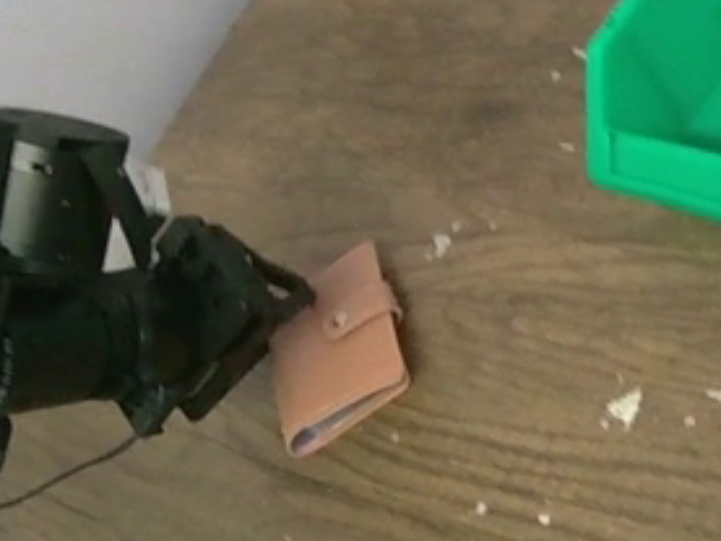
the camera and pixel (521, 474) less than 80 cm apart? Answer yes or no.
Yes.
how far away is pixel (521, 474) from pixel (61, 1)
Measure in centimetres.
58.6 cm.
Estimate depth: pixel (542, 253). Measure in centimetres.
51.4 cm.
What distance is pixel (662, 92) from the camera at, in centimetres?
47.4 cm.
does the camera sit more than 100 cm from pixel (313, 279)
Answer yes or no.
No.
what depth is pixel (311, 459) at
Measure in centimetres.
53.5 cm.
